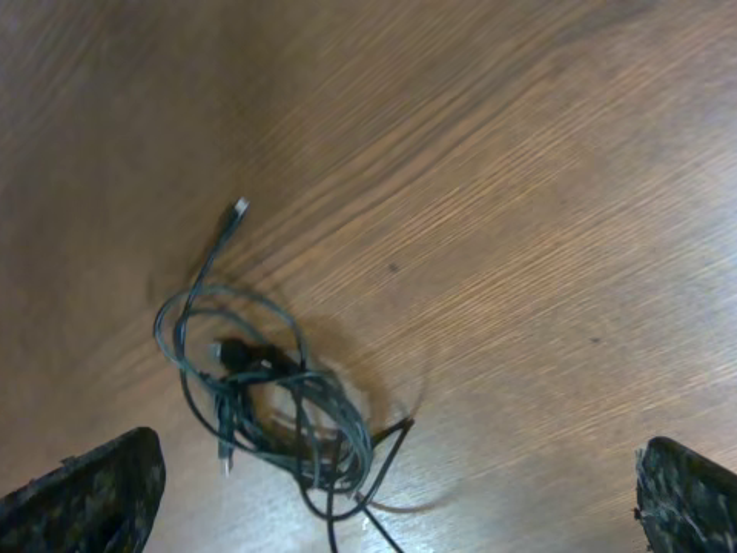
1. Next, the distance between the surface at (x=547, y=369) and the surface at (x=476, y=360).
1.6 inches.
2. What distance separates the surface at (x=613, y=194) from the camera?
9.4 inches.
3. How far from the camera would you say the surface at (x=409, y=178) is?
10.6 inches.
